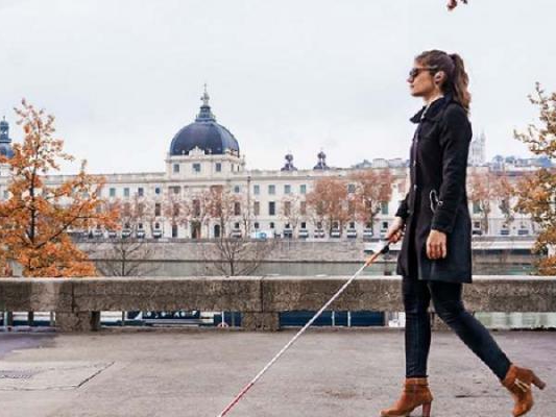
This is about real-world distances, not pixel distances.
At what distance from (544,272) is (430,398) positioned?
18.2 meters

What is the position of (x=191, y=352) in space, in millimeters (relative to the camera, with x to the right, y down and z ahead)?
(-840, 1402, 7863)

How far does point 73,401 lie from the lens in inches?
214

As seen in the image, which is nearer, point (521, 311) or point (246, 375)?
point (246, 375)

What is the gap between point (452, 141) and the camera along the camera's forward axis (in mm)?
4801

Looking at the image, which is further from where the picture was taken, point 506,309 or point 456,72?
point 506,309

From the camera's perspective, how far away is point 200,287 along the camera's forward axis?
9.58 metres

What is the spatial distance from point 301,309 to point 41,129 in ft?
79.4

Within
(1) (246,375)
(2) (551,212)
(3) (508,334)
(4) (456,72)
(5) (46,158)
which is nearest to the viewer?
(4) (456,72)

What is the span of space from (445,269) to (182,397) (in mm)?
2090

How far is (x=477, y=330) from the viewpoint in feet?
15.9

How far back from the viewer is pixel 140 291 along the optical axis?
960 cm

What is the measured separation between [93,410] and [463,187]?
270 cm

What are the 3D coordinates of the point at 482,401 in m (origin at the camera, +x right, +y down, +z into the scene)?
(1.36, 1.29, 5.49)

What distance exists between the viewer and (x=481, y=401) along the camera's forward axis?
549cm

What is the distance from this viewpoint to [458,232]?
476 centimetres

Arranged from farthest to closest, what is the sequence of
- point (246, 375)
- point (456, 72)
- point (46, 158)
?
point (46, 158) → point (246, 375) → point (456, 72)

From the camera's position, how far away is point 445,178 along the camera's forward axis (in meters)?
4.74

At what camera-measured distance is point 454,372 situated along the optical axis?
6627 millimetres

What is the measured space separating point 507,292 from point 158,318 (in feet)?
96.2

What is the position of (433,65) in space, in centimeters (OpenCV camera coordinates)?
(95, -88, 503)

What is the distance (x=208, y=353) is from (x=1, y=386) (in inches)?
87.1

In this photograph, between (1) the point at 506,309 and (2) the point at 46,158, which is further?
(2) the point at 46,158
